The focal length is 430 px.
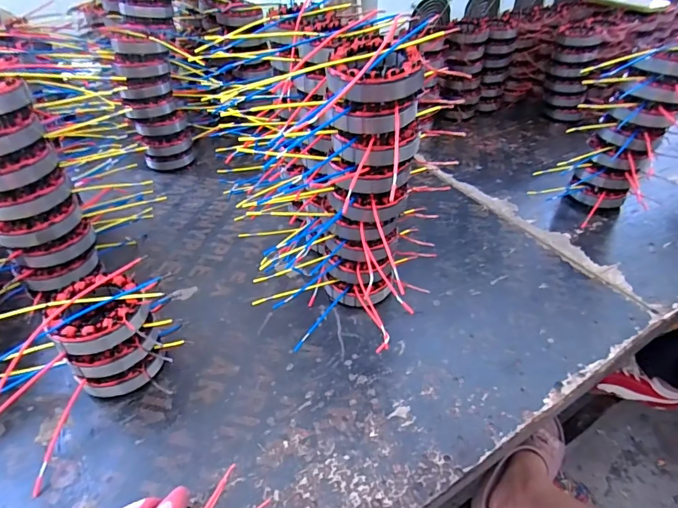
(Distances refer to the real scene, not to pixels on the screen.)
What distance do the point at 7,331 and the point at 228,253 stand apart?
0.274 metres

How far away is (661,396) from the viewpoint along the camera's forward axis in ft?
2.665

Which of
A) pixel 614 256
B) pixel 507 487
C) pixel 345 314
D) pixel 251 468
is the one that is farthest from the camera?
pixel 507 487

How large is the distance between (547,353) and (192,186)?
0.615 metres

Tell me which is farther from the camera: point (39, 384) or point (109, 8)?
point (109, 8)

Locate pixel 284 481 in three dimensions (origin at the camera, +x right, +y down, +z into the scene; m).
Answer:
(-0.048, 0.200, 0.378)

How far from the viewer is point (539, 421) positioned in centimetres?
42.4

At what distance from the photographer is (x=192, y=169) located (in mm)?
806

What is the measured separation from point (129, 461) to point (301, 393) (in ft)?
0.550

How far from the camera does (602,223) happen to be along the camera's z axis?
0.664 metres

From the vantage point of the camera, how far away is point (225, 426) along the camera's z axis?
0.418 meters

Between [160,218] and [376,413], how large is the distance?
0.467 meters

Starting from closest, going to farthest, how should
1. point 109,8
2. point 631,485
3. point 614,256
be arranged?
1. point 614,256
2. point 109,8
3. point 631,485

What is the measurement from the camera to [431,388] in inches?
17.59

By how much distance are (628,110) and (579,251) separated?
0.677ft

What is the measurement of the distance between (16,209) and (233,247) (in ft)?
0.860

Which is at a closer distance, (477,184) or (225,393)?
(225,393)

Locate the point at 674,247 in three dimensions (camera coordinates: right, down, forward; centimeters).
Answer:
(48.1, -1.0, 61.5)

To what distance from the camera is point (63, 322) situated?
1.275 feet

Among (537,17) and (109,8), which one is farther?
(537,17)

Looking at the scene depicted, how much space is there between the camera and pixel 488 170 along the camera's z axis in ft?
2.566

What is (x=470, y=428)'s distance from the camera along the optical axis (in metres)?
0.415

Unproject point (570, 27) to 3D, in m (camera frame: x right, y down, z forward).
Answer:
(0.465, -0.455, 0.864)
